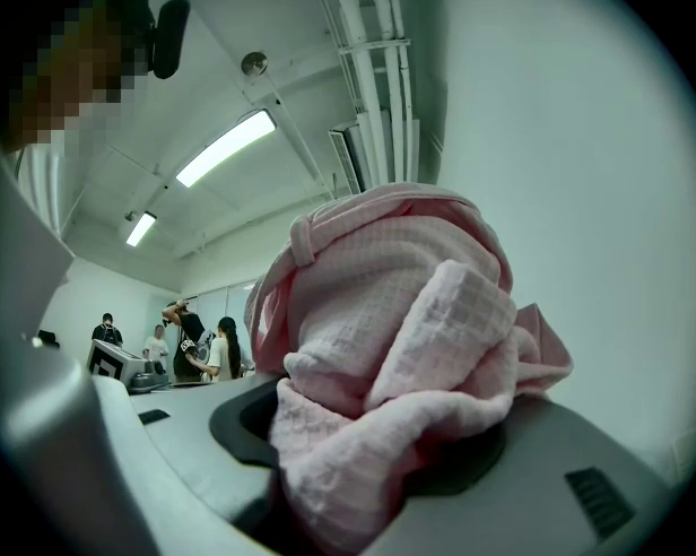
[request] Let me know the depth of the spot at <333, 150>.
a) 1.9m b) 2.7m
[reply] a
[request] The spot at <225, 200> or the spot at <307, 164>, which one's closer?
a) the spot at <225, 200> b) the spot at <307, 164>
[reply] b
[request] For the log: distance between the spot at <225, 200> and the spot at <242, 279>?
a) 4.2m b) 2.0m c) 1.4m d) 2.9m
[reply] c
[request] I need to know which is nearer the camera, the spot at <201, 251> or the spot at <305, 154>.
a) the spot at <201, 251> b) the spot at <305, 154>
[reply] b
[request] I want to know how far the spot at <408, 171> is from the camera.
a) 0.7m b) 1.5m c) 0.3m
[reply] b
